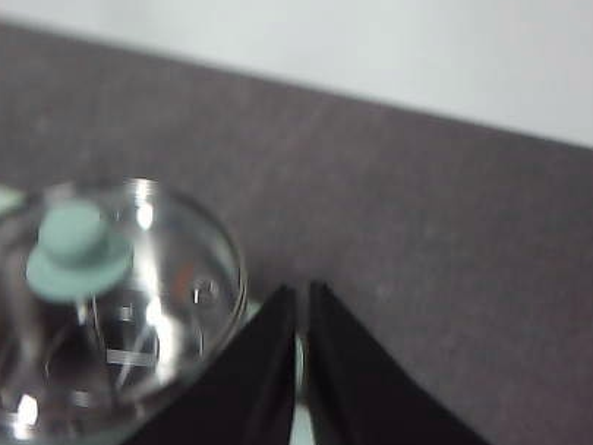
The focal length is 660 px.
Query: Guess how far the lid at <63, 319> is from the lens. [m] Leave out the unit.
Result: 0.359
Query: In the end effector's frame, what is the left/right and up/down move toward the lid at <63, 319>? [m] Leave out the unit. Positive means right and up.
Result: [-0.128, -0.144]
